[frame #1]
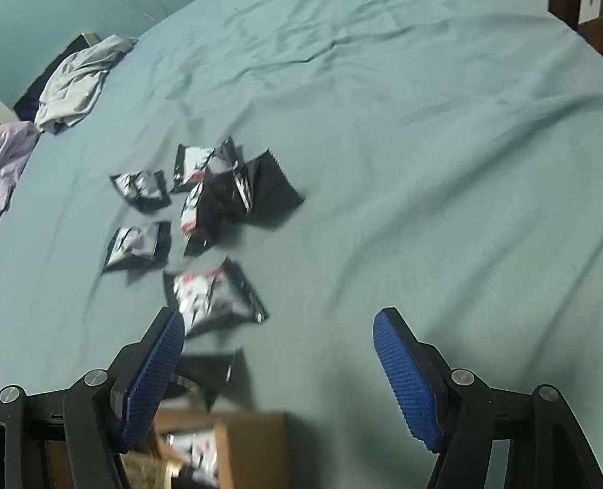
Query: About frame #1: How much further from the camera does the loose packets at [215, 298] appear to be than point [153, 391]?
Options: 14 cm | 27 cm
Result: 14 cm
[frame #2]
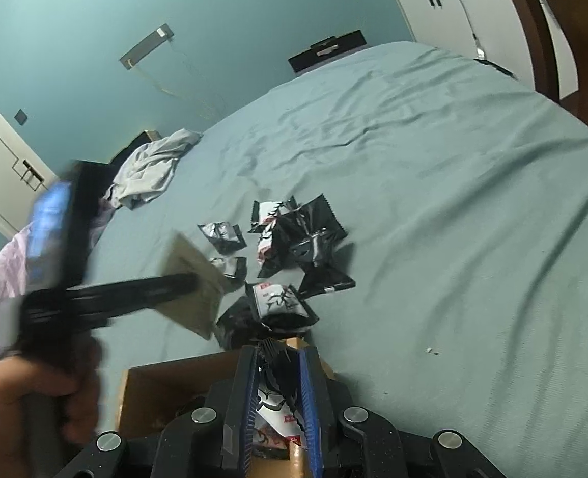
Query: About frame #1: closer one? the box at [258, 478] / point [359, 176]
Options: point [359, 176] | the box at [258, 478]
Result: the box at [258, 478]
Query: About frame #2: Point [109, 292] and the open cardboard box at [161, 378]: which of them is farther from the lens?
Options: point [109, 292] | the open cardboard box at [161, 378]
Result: the open cardboard box at [161, 378]
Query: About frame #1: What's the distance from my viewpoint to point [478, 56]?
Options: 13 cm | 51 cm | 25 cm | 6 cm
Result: 25 cm
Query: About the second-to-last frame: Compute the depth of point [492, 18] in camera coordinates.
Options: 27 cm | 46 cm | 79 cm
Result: 27 cm
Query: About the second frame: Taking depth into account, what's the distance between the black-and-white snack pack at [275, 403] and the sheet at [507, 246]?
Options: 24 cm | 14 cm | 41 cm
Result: 24 cm
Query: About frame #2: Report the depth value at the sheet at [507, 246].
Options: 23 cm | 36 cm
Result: 23 cm
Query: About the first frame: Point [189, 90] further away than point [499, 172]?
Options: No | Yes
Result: Yes
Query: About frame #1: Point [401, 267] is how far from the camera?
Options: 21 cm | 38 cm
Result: 21 cm
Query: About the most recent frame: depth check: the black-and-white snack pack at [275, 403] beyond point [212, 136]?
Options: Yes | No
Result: No
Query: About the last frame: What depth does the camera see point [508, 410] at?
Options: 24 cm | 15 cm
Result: 15 cm
